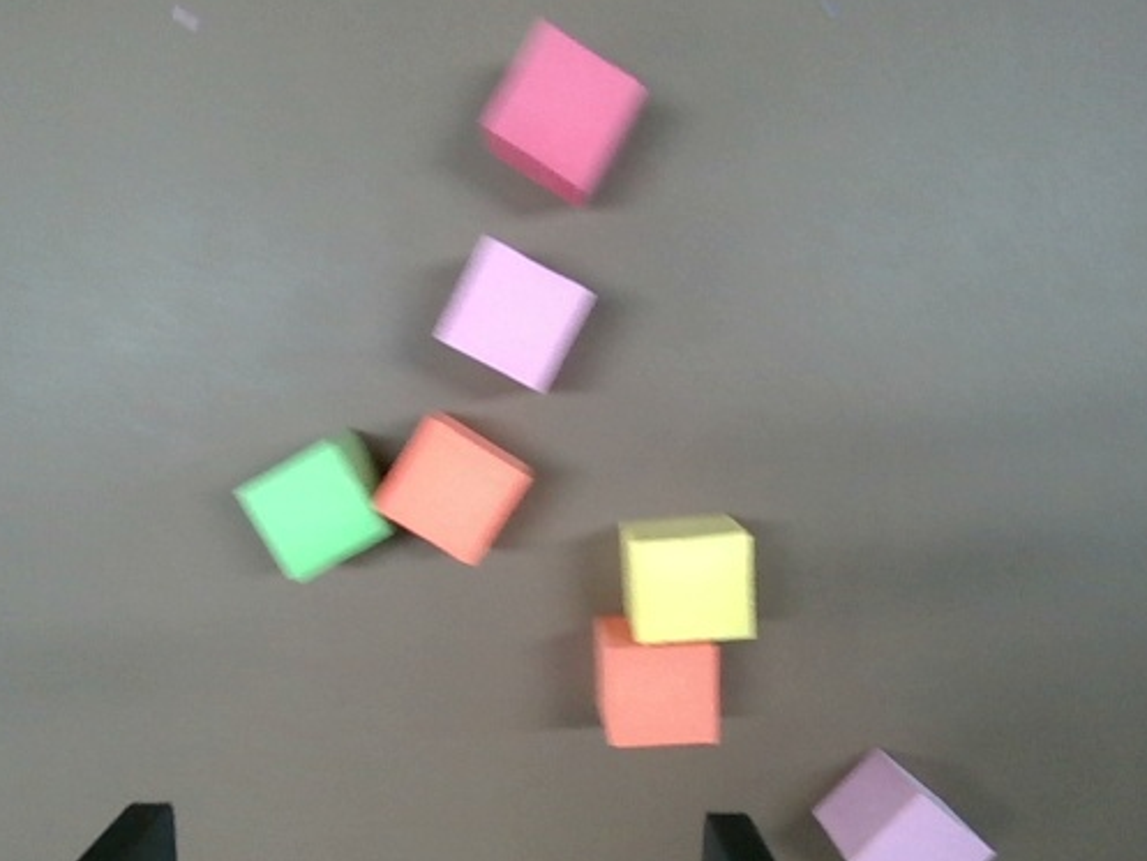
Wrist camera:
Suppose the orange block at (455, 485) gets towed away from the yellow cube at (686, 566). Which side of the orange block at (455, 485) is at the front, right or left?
Left

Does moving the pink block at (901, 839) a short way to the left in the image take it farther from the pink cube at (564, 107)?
No

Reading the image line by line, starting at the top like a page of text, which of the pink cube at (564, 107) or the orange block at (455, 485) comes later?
The orange block

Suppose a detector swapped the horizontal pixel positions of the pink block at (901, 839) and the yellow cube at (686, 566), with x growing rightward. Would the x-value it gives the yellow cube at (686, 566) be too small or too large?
Too large

